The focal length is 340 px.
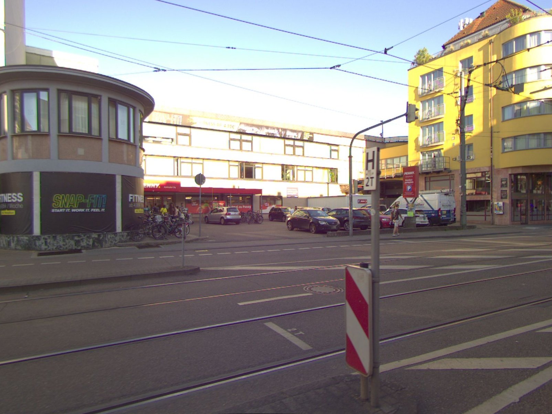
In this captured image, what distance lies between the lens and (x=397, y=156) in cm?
4251

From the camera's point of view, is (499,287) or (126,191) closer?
(499,287)

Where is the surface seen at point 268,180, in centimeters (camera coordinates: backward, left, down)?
(-3892, 88, -295)

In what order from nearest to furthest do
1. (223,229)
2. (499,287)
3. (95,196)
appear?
(499,287) < (95,196) < (223,229)

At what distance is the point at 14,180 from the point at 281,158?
2968 cm

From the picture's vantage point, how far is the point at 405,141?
39.9 meters

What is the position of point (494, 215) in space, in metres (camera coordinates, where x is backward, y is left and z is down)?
(-32.25, -20.13, 0.80)

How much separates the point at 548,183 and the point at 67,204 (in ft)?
119

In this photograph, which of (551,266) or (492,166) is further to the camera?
(492,166)

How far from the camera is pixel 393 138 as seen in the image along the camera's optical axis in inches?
1898

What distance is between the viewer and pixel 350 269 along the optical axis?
8610 millimetres

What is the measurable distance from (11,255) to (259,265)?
9.19m

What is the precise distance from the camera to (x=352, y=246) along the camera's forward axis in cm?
1384

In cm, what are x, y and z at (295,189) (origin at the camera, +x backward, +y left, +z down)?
(-4098, -236, -202)

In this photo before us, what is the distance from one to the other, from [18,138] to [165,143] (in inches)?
792

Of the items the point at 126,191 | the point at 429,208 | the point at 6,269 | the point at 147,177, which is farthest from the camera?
the point at 147,177

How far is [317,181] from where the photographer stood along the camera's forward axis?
1689 inches

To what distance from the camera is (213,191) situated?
115 feet

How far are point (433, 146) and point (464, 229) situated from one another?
54.8 ft

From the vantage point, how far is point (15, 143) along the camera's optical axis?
12624 mm

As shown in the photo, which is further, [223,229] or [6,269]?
[223,229]

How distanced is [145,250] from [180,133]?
75.5 feet

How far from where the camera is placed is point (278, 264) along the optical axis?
30.9ft
